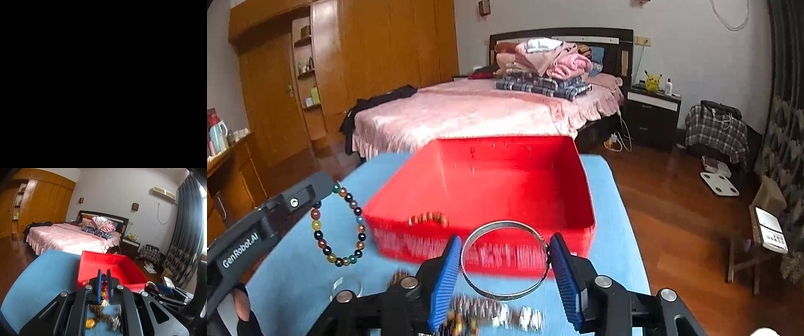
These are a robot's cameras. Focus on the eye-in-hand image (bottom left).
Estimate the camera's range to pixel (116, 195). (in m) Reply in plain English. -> The estimated depth of pixel (116, 195) from the camera is 2.13 metres.
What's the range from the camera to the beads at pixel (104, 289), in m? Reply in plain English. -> The beads at pixel (104, 289) has a depth from the camera of 0.10 metres.
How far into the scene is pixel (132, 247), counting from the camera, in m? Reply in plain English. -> The estimated depth of pixel (132, 247) from the camera is 1.99 metres.
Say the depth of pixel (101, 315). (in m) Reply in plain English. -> The camera is separated from pixel (101, 315) by 0.16 metres.
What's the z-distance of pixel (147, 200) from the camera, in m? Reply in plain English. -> The depth of pixel (147, 200) is 1.78 metres.
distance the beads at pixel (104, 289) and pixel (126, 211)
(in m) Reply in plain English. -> The straight-line distance between the beads at pixel (104, 289) and pixel (126, 211) is 2.56 metres.
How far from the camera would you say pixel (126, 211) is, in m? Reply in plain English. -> Looking through the camera, pixel (126, 211) is about 2.17 metres away.
